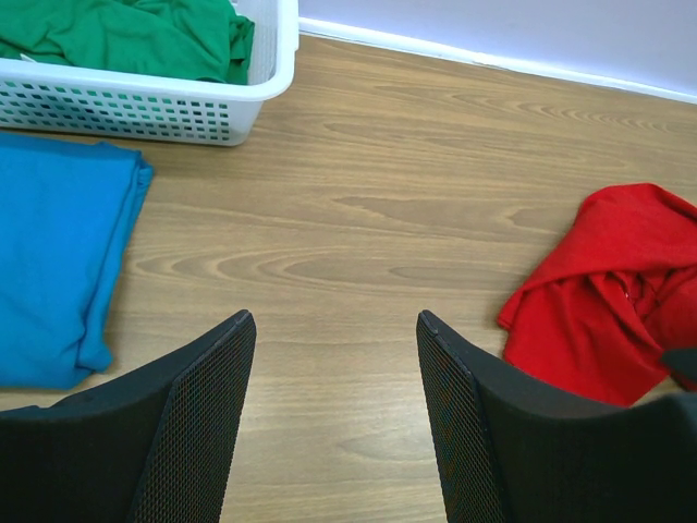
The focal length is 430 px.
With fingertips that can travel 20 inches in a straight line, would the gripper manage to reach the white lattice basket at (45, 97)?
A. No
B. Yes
B.
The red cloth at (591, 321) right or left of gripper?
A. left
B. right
B.
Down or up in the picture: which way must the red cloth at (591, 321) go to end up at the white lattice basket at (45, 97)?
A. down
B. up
B.
